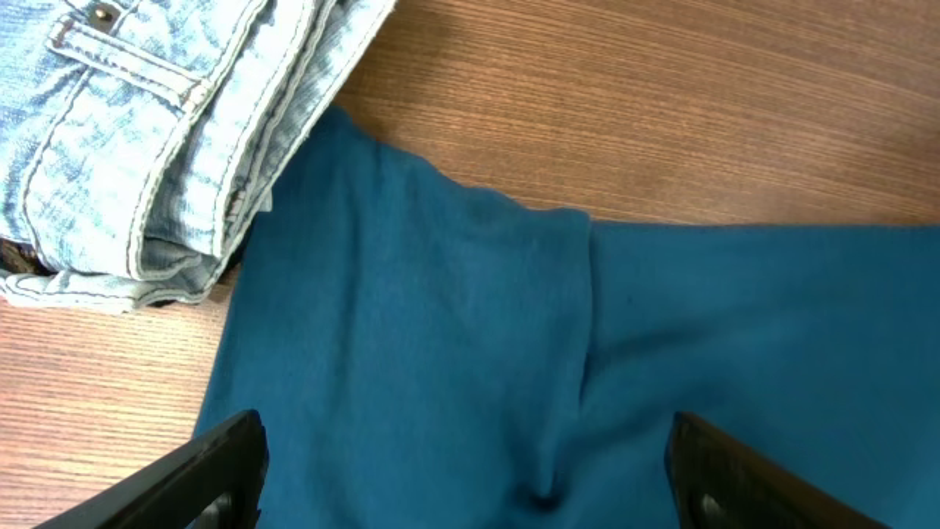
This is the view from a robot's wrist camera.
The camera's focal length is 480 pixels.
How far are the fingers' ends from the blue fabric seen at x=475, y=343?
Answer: 0.151 meters
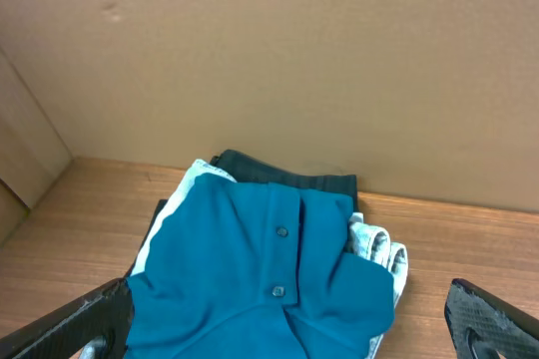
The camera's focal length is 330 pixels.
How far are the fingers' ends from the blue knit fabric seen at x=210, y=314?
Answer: 0.203 meters
